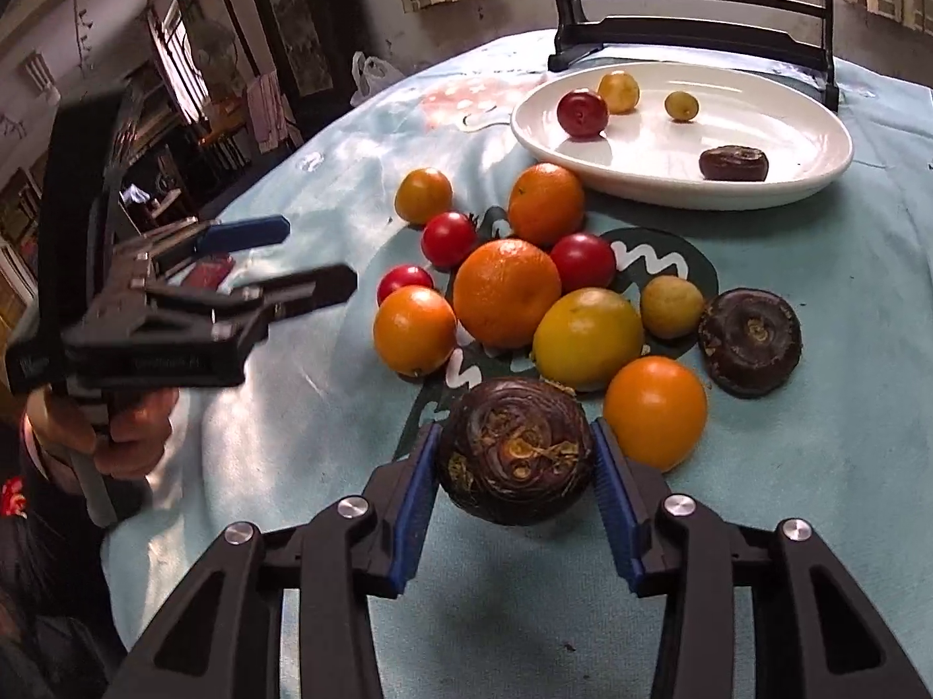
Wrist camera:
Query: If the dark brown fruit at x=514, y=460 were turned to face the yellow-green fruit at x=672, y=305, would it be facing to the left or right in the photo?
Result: Right
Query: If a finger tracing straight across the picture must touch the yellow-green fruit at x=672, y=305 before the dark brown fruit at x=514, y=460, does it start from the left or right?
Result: Right
